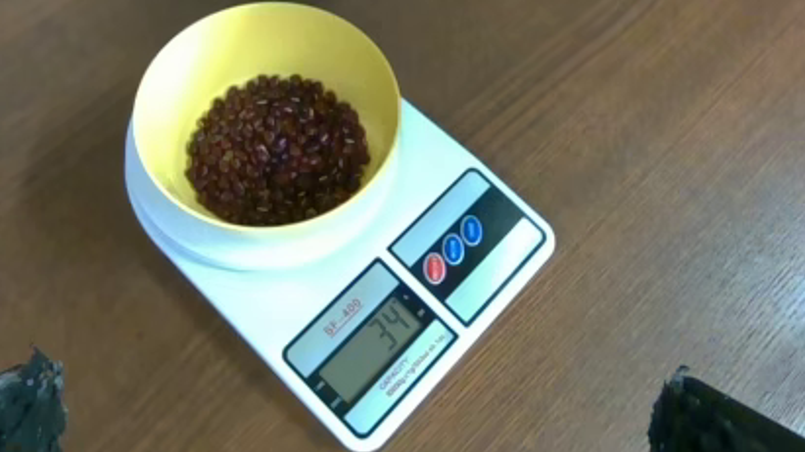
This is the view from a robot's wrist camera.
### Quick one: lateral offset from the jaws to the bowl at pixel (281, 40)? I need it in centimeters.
left: 4.4 centimeters

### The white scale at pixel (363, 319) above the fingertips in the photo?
yes

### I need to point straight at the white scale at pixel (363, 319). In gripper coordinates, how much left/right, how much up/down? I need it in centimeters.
left: 0.2 centimeters, then down: 12.4 centimeters

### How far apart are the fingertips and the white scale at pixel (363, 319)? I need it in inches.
8.5 inches

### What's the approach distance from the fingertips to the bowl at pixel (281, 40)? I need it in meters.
0.251 meters

